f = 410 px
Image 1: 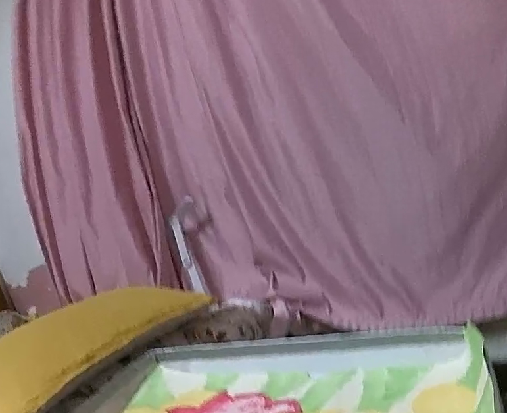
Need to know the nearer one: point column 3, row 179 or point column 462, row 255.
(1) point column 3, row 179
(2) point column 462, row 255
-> 2
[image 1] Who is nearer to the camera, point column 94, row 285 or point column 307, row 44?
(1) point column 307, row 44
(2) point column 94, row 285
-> 1
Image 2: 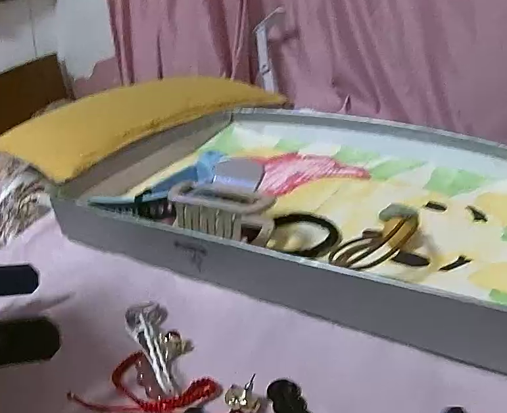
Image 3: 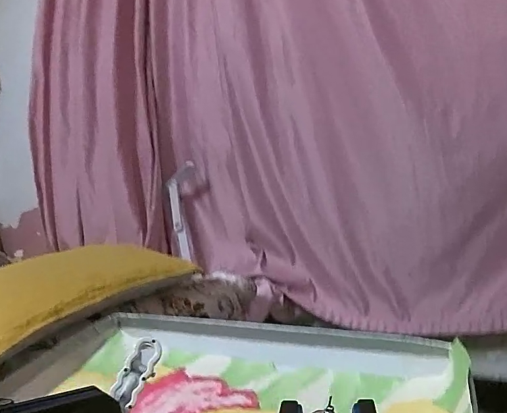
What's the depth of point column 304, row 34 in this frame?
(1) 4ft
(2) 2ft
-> 1
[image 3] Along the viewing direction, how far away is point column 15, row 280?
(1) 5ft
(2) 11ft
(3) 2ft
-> 3
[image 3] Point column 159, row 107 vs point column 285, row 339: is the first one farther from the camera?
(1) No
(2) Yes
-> 2
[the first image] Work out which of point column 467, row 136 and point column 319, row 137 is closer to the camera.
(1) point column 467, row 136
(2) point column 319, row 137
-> 1
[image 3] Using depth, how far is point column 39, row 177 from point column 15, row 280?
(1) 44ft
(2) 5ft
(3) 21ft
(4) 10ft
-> 2
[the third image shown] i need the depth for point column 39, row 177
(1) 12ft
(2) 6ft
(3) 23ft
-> 2
